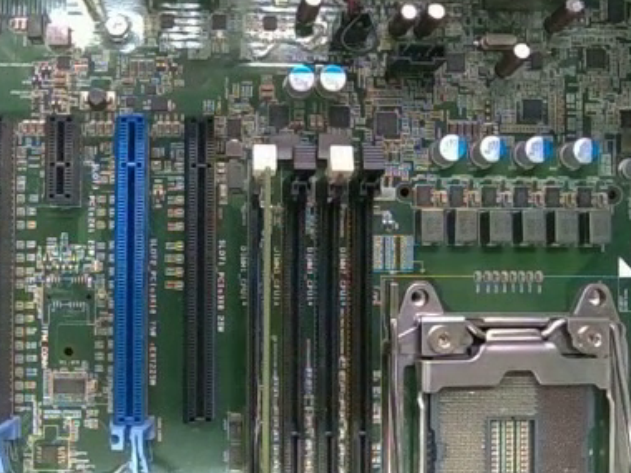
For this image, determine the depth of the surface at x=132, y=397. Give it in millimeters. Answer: 186 millimeters.
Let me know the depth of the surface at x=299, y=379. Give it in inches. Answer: 7.9 inches.
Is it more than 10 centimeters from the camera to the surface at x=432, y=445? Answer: Yes.
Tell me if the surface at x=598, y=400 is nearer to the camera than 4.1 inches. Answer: No.
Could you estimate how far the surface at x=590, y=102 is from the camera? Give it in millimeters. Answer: 222 millimeters.
